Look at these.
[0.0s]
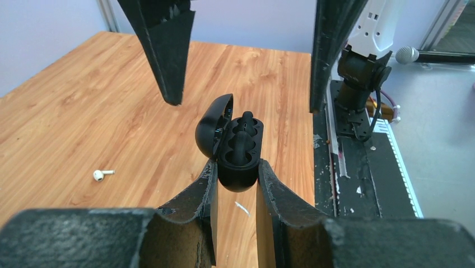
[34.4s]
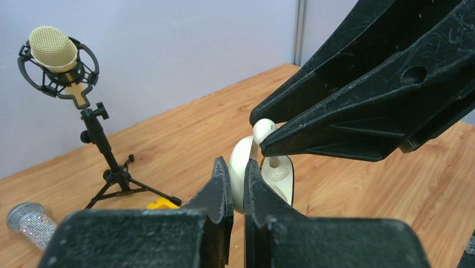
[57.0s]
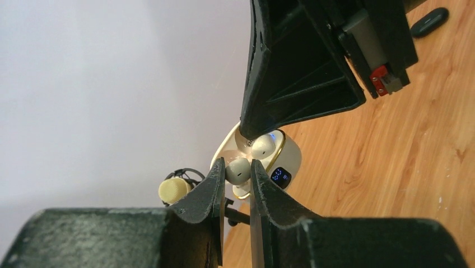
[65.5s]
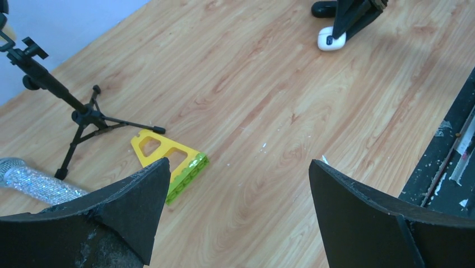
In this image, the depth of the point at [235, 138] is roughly 42.9 cm.
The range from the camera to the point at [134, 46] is 55.6 cm.
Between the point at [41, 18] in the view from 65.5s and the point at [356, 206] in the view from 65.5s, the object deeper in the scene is the point at [41, 18] in the view from 65.5s.
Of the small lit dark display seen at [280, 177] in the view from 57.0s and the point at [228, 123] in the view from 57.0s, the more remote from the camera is the point at [228, 123] in the view from 57.0s.
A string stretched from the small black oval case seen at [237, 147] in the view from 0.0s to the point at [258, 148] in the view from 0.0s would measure 1.4 cm.
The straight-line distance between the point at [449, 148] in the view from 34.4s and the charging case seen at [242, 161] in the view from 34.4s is 62.3 cm.
